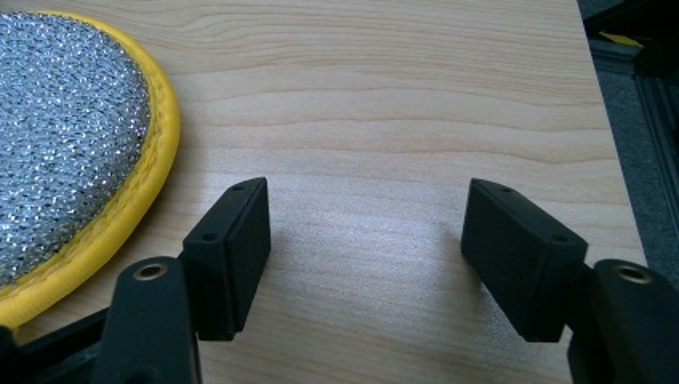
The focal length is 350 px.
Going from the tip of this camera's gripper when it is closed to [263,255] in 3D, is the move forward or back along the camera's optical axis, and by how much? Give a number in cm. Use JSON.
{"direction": "back", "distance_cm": 1.9}

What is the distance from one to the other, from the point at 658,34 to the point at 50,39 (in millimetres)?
1311

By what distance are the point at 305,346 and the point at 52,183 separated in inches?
3.10

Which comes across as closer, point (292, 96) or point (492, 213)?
point (492, 213)

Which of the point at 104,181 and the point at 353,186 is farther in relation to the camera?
the point at 353,186

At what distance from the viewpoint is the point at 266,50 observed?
150 mm

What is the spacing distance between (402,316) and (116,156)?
0.303 ft

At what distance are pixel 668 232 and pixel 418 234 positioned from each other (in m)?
0.886

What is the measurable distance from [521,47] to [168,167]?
5.98 inches

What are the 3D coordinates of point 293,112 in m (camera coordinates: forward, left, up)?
(0.133, 0.017, 0.031)

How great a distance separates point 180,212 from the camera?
0.113 meters

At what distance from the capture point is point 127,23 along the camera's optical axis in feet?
0.521

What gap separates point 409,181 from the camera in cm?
11.9

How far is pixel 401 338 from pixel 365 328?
0.40 inches

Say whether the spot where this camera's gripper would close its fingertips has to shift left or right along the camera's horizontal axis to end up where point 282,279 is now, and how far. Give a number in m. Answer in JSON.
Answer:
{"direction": "left", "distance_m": 0.026}

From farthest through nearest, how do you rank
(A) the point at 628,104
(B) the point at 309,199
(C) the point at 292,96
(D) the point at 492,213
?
(A) the point at 628,104, (C) the point at 292,96, (B) the point at 309,199, (D) the point at 492,213

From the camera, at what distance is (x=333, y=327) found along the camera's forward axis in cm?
9.7

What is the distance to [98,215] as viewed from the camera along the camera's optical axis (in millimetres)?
92

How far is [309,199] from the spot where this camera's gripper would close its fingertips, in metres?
0.020

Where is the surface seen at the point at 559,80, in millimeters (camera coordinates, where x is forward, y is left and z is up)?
(143, -92, 46)

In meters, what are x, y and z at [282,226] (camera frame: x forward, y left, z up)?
(0.111, 0.018, -0.011)

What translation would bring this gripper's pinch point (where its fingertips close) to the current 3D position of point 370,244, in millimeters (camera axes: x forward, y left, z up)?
(-3, -1, -8)

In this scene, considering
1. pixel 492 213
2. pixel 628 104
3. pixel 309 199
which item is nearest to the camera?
pixel 492 213

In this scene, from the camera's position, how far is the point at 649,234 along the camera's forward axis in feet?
2.326

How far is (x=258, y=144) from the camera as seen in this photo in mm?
126

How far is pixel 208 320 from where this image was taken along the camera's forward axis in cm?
6.9

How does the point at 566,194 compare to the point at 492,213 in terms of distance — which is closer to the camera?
the point at 492,213
